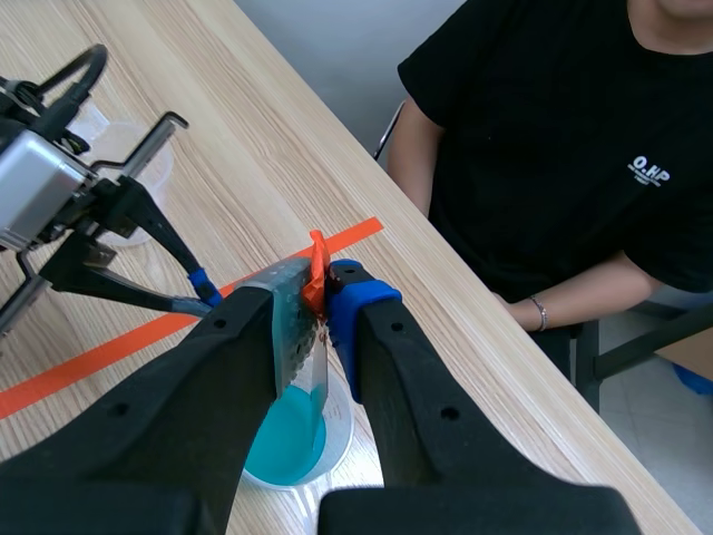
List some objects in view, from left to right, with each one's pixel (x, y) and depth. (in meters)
orange tape strip: [20, 396], 0.334 m
clear cup: [108, 140], 0.397 m
clear cup: [338, 411], 0.338 m
black chair: [591, 368], 1.334 m

